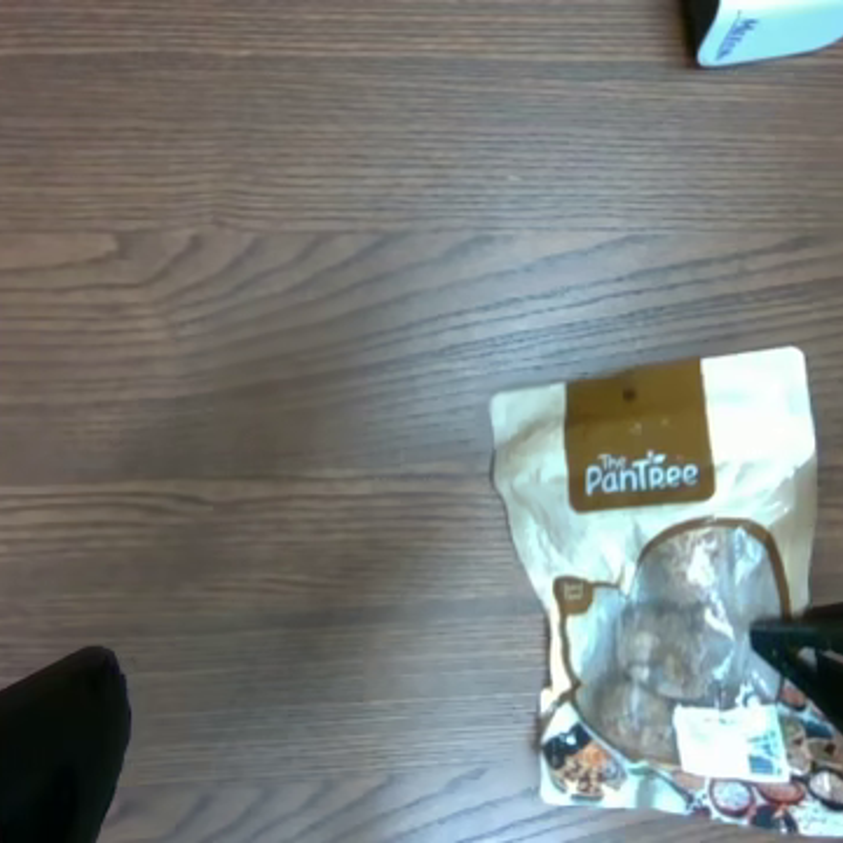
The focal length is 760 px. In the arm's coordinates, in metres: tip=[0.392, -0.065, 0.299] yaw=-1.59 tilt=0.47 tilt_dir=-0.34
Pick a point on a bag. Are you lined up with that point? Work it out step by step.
Bag: at (677, 563)
Where the gripper would land: (421, 480)
Gap right in the image ≈ 0.124 m
Gap up in the image ≈ -0.037 m
Image right, in the arm's axes = (cos(yaw), sin(yaw)) = (cos(-1.59), sin(-1.59)) = (-0.019, -1.000)
Image up, in the arm's axes = (-sin(yaw), cos(yaw)) = (1.000, -0.019)
Move = gap right * image right + gap up * image up = 0.124 * (-0.019, -1.000) + (-0.037) * (1.000, -0.019) = (-0.039, -0.123) m
Target = tip + move = (0.392, -0.065) + (-0.039, -0.123) = (0.353, -0.188) m
Length of the move = sqrt((-0.039)^2 + (-0.123)^2) = 0.129 m
Lined up (within 0.02 m)? 0.129 >= 0.02, so no
